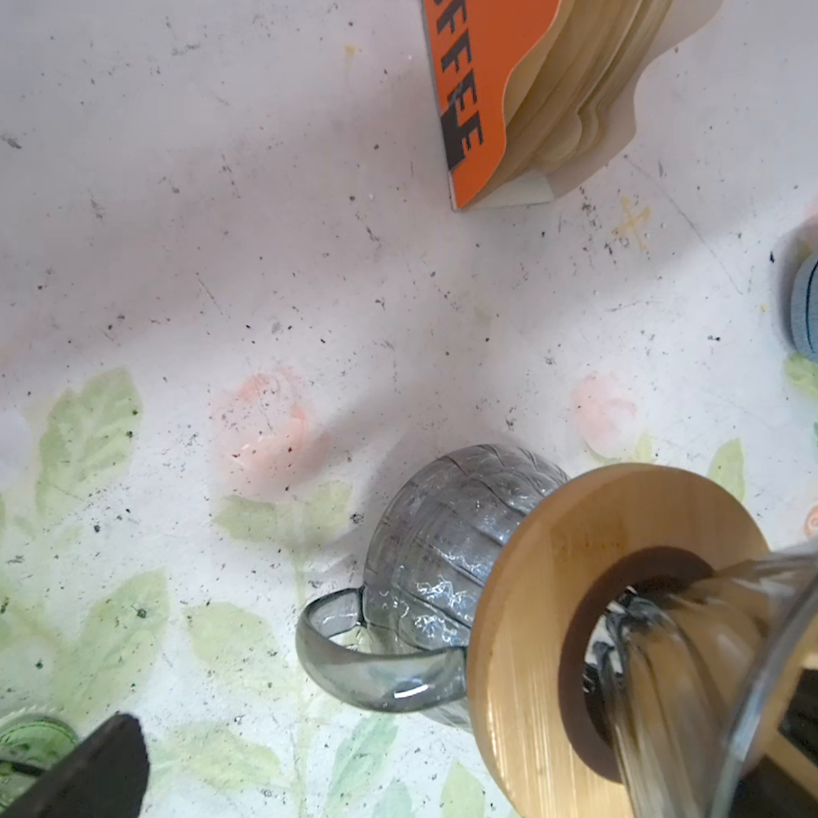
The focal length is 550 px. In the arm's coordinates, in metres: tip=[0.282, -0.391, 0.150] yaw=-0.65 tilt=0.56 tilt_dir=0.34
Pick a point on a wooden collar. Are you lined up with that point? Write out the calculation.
Wooden collar: pixel (533, 640)
Going straight down, the gripper lands at: (299, 568)
Gap right in the picture ≈ 0.042 m
Gap up in the picture ≈ 0.003 m
Picture right, in the arm's axes = (cos(yaw), sin(yaw)) = (cos(-0.65), sin(-0.65)) = (0.796, -0.605)
Picture up, in the arm's axes = (-sin(yaw), cos(yaw)) = (0.605, 0.796)
Move = gap right × picture right + gap up × picture up = 0.042 × (0.796, -0.605) + 0.003 × (0.605, 0.796) = (0.035, -0.023) m
Target = tip + move = (0.282, -0.391) + (0.035, -0.023) = (0.317, -0.414) m
Length of the move = √(0.035² + (-0.023)²) = 0.042 m
Lined up (within 0.02 m)? 0.042 ≥ 0.02, so no
